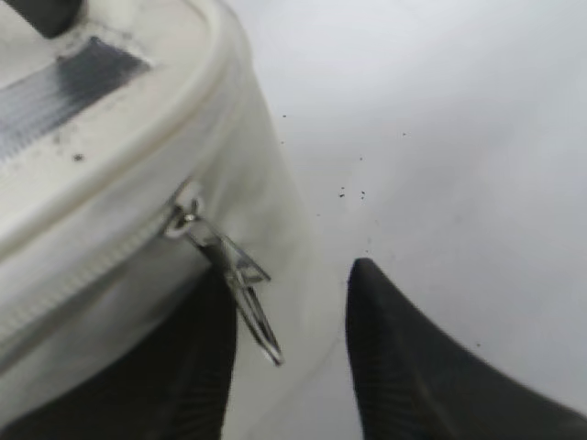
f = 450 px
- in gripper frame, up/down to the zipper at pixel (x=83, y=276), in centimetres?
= up by 3.3
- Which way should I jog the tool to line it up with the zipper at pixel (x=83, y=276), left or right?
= left
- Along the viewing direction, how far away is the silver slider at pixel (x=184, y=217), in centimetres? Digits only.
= 8.3
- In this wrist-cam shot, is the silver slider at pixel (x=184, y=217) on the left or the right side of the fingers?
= left
